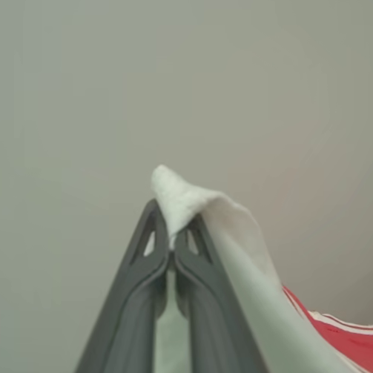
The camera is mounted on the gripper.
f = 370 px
In this photo, of the spot at x=90, y=158 and the spot at x=284, y=217, the more distant one is the spot at x=284, y=217.
Measured from the camera, the spot at x=180, y=105 is 0.29 m away.
The camera depth at the spot at x=30, y=334 is 0.28 m.
Measured from the camera, the spot at x=38, y=236 is 0.27 m away.
The z-distance from the camera to the spot at x=126, y=26 is 0.27 m.
The segment joining the spot at x=180, y=105 and the spot at x=30, y=334 has a length of 0.22 m.
The picture puts the spot at x=67, y=298 at a depth of 0.28 m.
Taking depth into account, the spot at x=67, y=298 and the spot at x=90, y=158 are 0.12 m apart.
